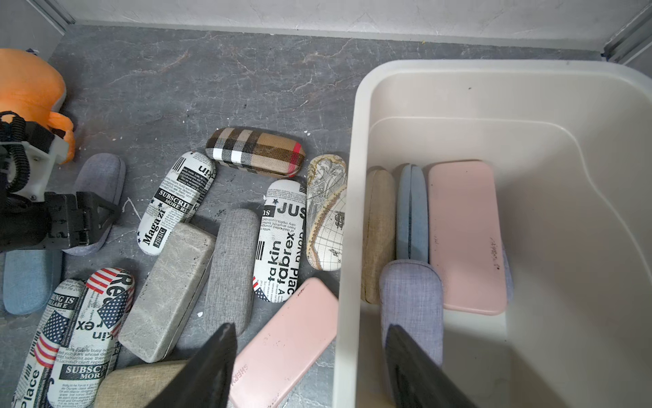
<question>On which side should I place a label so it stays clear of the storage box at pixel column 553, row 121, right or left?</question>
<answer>left</answer>
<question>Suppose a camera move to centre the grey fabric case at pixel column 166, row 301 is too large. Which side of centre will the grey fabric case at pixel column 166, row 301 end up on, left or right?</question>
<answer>right</answer>
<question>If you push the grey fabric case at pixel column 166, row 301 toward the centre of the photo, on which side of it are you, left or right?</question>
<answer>left</answer>
